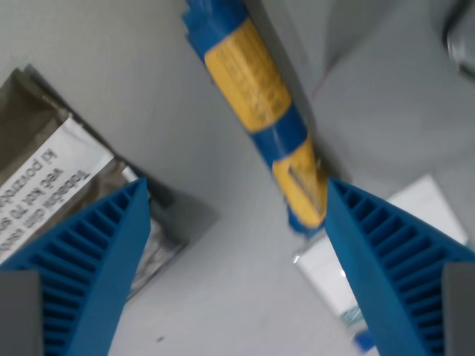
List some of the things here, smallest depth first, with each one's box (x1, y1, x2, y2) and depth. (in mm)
blue and yellow tube: [183, 0, 327, 237]; 229 mm
brown plastic packet: [0, 70, 183, 294]; 276 mm

